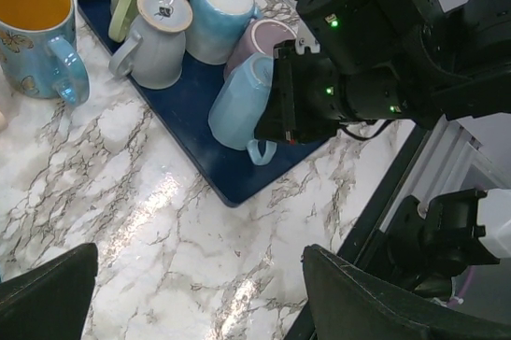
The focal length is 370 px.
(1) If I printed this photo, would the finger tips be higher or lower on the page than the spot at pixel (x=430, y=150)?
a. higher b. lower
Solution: b. lower
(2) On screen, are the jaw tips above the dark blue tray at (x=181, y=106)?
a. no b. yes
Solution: a. no
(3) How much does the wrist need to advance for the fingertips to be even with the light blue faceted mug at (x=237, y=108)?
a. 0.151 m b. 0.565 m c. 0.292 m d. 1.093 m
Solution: c. 0.292 m
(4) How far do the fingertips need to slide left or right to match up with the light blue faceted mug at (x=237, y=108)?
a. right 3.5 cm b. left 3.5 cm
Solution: a. right 3.5 cm
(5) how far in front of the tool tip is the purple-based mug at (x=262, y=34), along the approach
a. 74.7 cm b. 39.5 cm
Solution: b. 39.5 cm
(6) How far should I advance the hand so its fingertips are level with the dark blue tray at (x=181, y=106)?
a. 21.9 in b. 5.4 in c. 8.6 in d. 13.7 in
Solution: d. 13.7 in
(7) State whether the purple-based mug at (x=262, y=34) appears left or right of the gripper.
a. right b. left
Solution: a. right
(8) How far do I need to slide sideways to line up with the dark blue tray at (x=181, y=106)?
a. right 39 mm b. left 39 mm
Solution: b. left 39 mm
